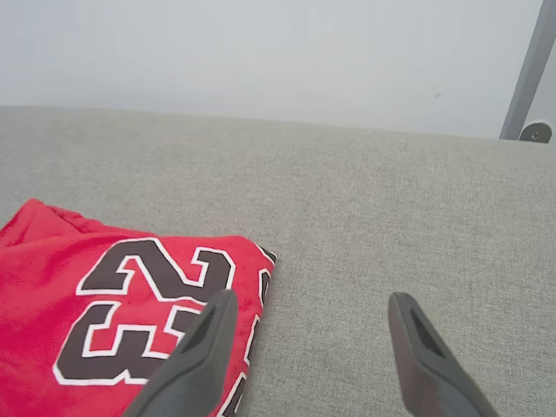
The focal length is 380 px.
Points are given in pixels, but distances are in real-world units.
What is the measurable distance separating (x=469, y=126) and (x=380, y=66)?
0.160 m

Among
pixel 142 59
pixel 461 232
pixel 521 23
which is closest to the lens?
pixel 461 232

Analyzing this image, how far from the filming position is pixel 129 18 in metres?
0.643

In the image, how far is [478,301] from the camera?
0.222 m

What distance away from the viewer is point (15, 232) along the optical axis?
26.3 cm

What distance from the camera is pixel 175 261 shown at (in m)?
0.221

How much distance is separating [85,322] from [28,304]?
1.88 inches

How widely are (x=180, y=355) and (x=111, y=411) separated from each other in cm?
11.0

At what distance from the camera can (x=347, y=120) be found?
0.631m

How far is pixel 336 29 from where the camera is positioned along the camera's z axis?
21.83 inches

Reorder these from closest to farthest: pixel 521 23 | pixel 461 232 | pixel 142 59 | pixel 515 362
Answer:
pixel 515 362
pixel 461 232
pixel 521 23
pixel 142 59

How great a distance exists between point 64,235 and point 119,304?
0.271 feet

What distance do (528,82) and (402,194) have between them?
36.5 cm

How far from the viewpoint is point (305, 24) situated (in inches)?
22.23

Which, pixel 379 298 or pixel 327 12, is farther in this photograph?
pixel 327 12

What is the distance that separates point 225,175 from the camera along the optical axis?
35.1 centimetres

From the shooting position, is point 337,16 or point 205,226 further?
point 337,16

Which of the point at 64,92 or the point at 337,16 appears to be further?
the point at 64,92

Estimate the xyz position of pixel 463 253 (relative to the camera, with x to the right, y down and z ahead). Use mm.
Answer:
(127, 30, 252)

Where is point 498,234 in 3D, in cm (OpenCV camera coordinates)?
(15.8, 1.8, 26.3)

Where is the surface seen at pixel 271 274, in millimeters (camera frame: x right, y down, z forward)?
(-5, 44, 256)

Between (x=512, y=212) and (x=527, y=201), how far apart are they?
0.020 metres

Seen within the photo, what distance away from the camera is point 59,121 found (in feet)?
1.633
